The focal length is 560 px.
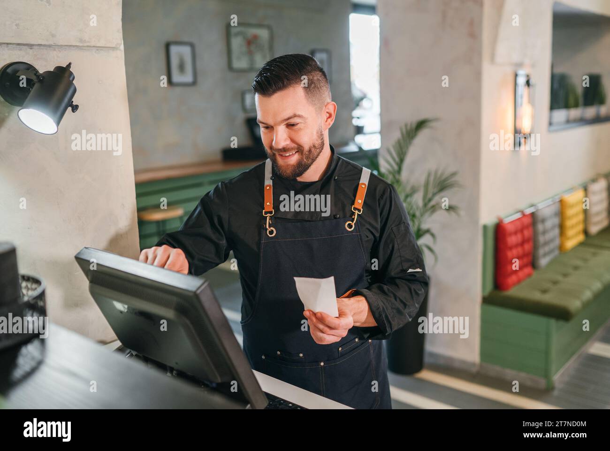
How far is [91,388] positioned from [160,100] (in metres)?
5.58

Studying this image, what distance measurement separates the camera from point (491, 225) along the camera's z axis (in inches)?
147

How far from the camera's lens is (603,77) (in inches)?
239

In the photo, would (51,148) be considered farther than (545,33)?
No

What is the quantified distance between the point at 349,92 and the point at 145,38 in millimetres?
3561

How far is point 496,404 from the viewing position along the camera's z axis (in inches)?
134

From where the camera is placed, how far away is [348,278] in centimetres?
177

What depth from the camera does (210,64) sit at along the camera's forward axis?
21.9 feet

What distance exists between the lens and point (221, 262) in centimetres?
192

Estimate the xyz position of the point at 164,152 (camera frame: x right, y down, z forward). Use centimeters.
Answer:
(-159, -82, 636)

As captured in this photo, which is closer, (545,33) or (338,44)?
(545,33)

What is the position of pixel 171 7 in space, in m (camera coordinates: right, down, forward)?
(-1.47, -2.39, 6.16)

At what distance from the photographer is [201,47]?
6.55 meters

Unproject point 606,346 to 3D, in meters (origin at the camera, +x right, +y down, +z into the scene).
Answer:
(2.28, 0.91, 4.24)

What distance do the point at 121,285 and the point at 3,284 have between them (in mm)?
218

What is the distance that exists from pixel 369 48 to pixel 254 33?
2.74 m

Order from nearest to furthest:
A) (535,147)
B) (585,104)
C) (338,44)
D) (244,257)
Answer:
1. (244,257)
2. (535,147)
3. (585,104)
4. (338,44)

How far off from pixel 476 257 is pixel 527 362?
740 mm

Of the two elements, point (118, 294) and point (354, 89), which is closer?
point (118, 294)

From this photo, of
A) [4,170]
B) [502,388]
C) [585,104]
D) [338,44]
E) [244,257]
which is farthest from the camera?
[338,44]

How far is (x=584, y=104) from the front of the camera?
5848mm

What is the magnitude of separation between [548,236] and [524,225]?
459 mm

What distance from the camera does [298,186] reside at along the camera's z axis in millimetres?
1796
